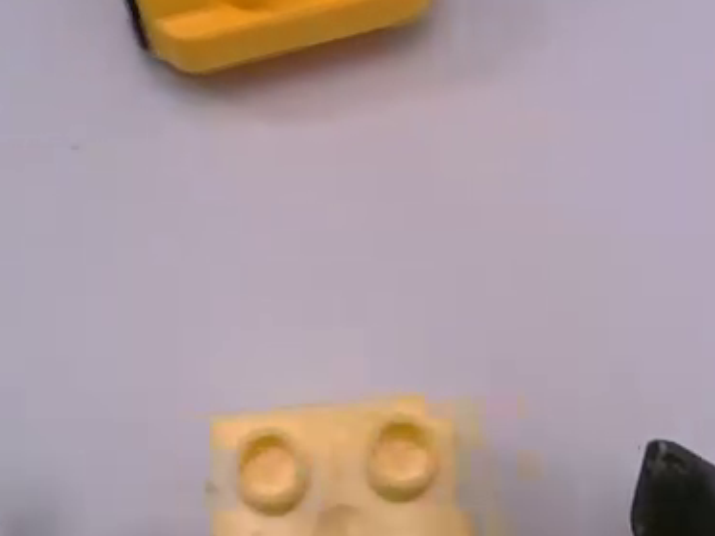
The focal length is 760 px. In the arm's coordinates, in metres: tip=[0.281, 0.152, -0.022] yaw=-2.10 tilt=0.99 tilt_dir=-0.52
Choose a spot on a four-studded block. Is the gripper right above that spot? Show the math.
Four-studded block: pixel (343, 529)
Going straight down, the gripper lands at: (309, 488)
Offset right in the picture ≈ 0.004 m
Offset up in the picture ≈ -0.006 m
Picture right, in the arm's axes = (cos(yaw), sin(yaw)) = (cos(-2.10), sin(-2.10)) = (-0.505, -0.863)
Picture up, in the arm's axes = (-sin(yaw), cos(yaw)) = (0.863, -0.505)
Move = offset right * picture right + offset up * picture up = 0.004 * (-0.505, -0.863) + (-0.006) * (0.863, -0.505) = (-0.007, 0.000) m
New position = tip + move = (0.281, 0.152) + (-0.007, 0.000) = (0.274, 0.152) m
Distance to move = sqrt((-0.007)^2 + 0.000^2) = 0.007 m
Lined up (within 0.02 m)? 0.007 < 0.02, so yes
